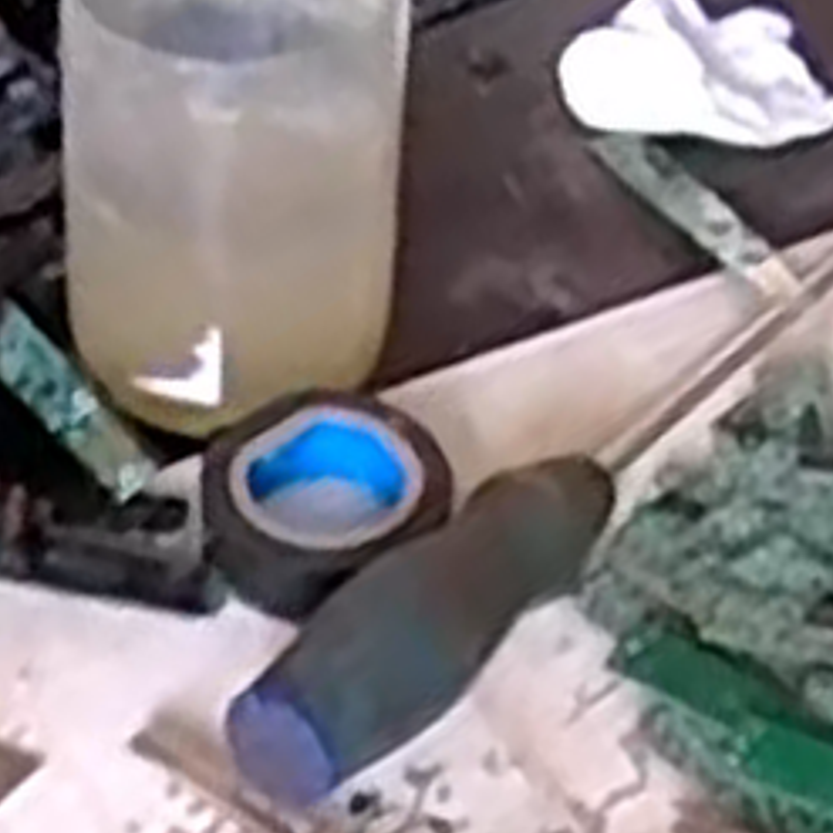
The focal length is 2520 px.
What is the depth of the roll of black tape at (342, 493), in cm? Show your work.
Opposite edges: (214, 572), (423, 424)
True span ≈ 5.4 cm
Span in pixels = √((423 − 214)² + (572 − 424)²) = 256 px
Distance from the camera = focal length × true span ÷ span in pixels = 2520 × 5.4 ÷ 256 = 53.2 cm
